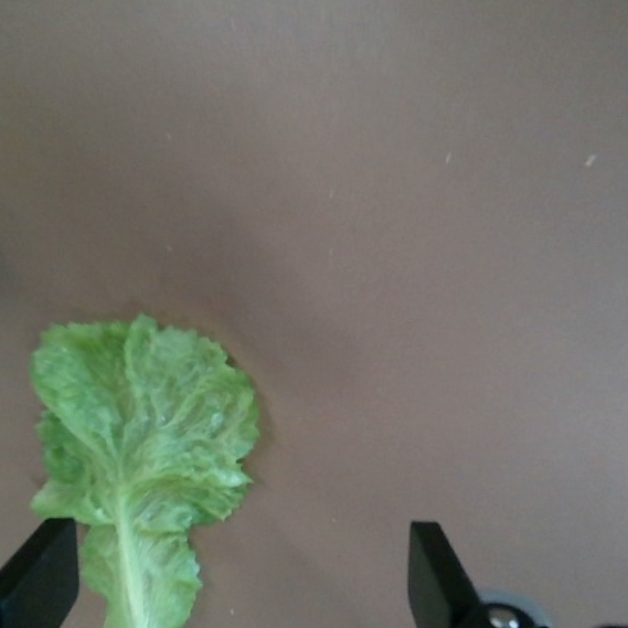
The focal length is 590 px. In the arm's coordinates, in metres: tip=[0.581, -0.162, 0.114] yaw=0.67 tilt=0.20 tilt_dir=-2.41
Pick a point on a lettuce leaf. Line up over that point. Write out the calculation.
Lettuce leaf: at (147, 429)
Spot straight below the gripper: (309, 420)
Gap right in the image ≈ -0.072 m
Gap up in the image ≈ -0.002 m
Image right, in the arm's axes = (cos(yaw), sin(yaw)) = (cos(0.67), sin(0.67)) = (0.784, 0.621)
Image up, in the arm's axes = (-sin(yaw), cos(yaw)) = (-0.621, 0.784)
Move = gap right · image right + gap up · image up = -0.072 · (0.784, 0.621) + (-0.002) · (-0.621, 0.784) = (-0.055, -0.046) m
Target = tip + move = (0.581, -0.162) + (-0.055, -0.046) = (0.526, -0.208) m
Distance to move = √((-0.055)² + (-0.046)²) = 0.072 m
Lined up before moving (within 0.02 m)? 0.072 ≥ 0.02, so no
